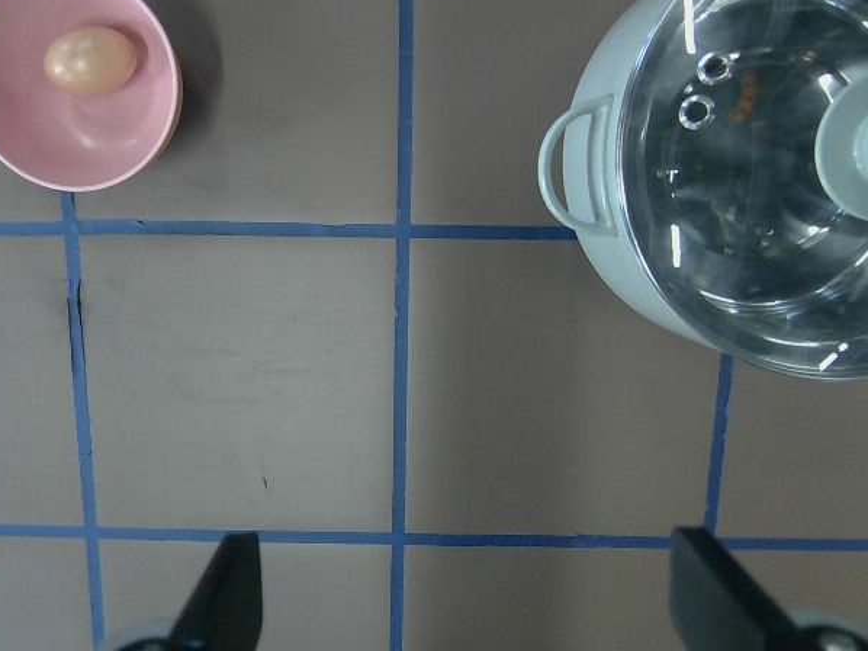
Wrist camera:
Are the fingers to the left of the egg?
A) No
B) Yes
A)
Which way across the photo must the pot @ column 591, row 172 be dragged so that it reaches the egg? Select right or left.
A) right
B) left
B)
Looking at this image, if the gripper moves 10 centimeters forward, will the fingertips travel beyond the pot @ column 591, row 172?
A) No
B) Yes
A)
